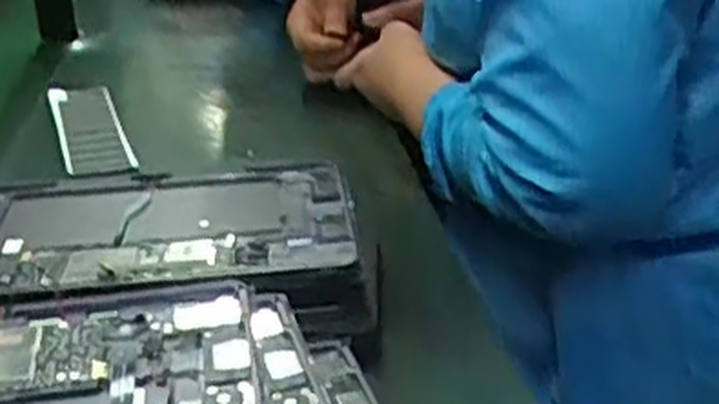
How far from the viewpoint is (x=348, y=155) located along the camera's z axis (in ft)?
3.47

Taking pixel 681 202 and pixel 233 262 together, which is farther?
pixel 681 202

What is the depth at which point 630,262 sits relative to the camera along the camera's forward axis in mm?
830

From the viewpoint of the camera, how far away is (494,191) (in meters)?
0.75

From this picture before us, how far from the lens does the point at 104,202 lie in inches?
26.97

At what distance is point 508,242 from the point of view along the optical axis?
2.686 feet

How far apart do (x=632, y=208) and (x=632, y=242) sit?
0.151 ft

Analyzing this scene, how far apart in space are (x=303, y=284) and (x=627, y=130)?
0.926 feet

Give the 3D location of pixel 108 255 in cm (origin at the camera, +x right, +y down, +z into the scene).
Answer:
(-14.5, 3.1, 59.3)

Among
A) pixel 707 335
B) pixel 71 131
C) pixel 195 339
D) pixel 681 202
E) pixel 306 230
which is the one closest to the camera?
pixel 195 339

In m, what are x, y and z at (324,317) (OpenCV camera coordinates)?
(-0.019, 0.064, 0.570)

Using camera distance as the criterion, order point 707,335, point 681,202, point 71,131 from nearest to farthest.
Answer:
point 681,202
point 707,335
point 71,131

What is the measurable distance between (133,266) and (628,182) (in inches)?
14.93

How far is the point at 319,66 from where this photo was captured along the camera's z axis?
1.15 m

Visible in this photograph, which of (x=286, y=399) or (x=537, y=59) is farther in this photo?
(x=537, y=59)

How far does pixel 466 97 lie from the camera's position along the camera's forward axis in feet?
2.55

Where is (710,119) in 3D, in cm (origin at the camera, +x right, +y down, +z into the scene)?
(25.4, -6.0, 75.2)

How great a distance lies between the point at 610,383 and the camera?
36.01 inches

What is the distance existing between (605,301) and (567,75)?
0.768ft

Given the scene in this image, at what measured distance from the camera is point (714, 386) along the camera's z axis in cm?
92.4

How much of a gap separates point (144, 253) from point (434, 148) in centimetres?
33.1

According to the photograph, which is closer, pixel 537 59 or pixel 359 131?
pixel 537 59

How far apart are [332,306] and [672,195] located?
338 mm
